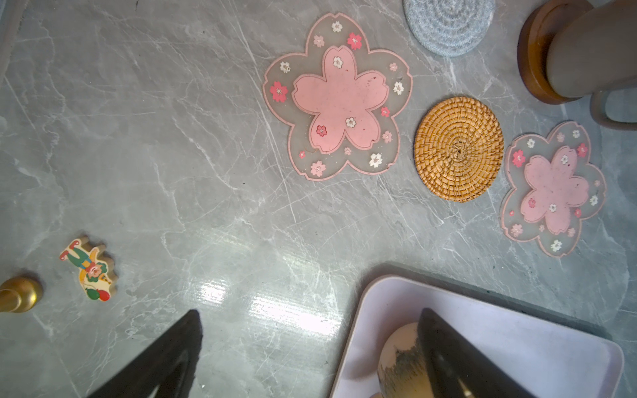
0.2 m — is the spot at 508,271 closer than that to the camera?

No

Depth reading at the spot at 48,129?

Its depth is about 0.194 m.

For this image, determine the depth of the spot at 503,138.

The depth is 0.259 m.

